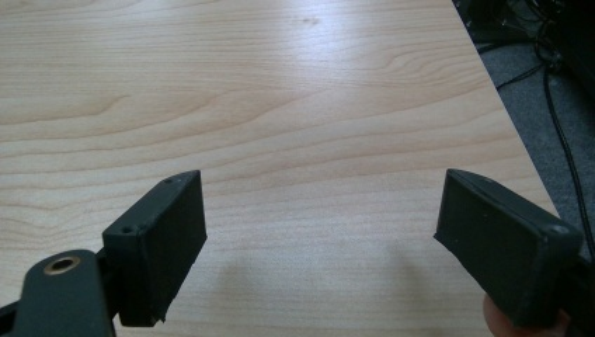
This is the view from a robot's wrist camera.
### At what distance from the camera does the surface at (361, 226) appear, in cm?
12.5

### At what distance from the camera does the surface at (535, 59) appear, in cm?
120.9

### At what distance from the camera does the surface at (284, 72) appear, in cm?
17.2

### At what distance from the camera does the surface at (521, 152) appear, in cm?
14.1

### At what distance from the camera does the surface at (562, 253) appear, in cm?
6.1

### At what distance from the camera does the surface at (303, 160) appear, in cm?
14.1

### In this image, is the surface at (111, 70) over 12 cm away from the camera?
yep

### Measure the straight-line distance from the surface at (535, 59) to the surface at (361, 226). In cm, please.
149.7

